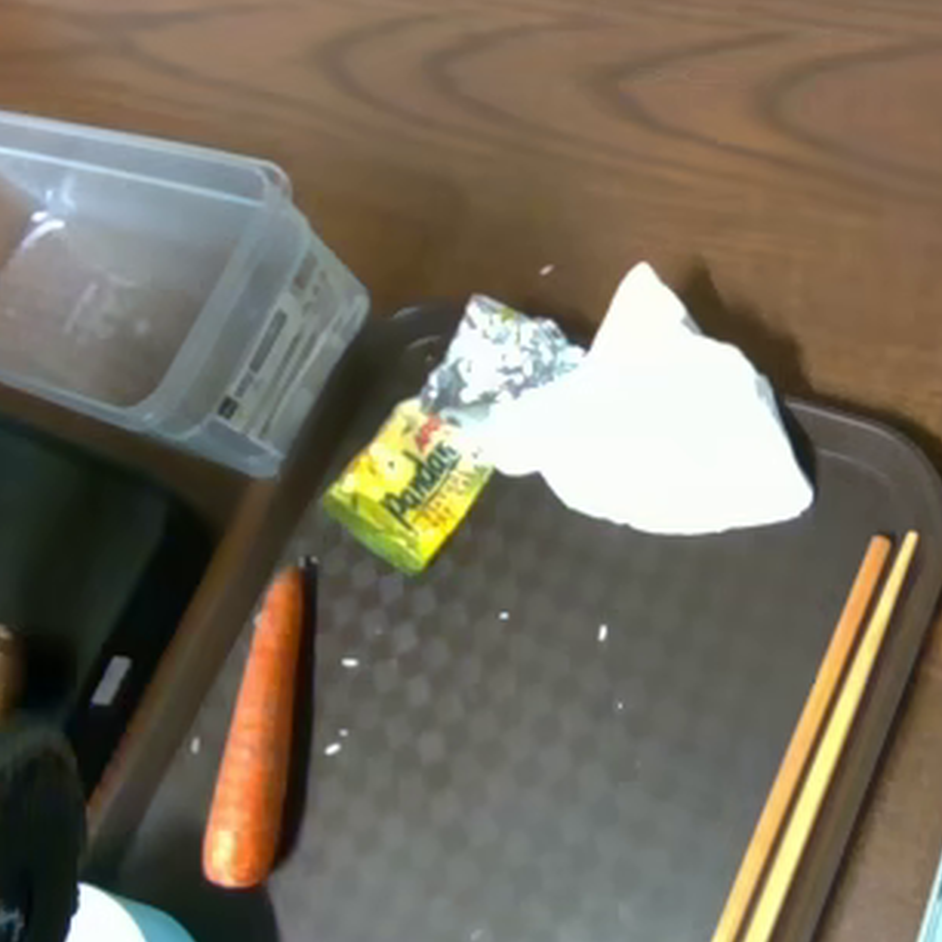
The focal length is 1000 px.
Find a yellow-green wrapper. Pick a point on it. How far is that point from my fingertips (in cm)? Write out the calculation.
Where the fingertips would meet: at (607, 811), depth ~ 9.5 cm
Yellow-green wrapper: at (404, 494), depth ~ 45.3 cm
Ahead = object depth - fingertip depth = 45.3 - 9.5 = 35.8 cm
Right of the fingertips ~ -9.2 cm
Down from the fingertips ~ -1.2 cm
Total distance = sqrt(ahead**2 + right**2 + down**2) = sqrt(35.8**2 + (-9.2)**2 + (-1.2)**2) = 37.0 cm
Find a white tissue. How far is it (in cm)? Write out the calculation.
Position in the image: (651, 435)
Edge pixels: (594, 516), (747, 360)
Apparent size = sqrt((747 - 594)**2 + (516 - 360)**2) = 219 px
Real size ~ 9.2 cm
Distance = focal length * real size / apparent size = 1000 * 9.2 / 219 = 42.0 cm
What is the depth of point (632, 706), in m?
0.394
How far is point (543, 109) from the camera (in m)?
0.537
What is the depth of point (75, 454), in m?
0.549
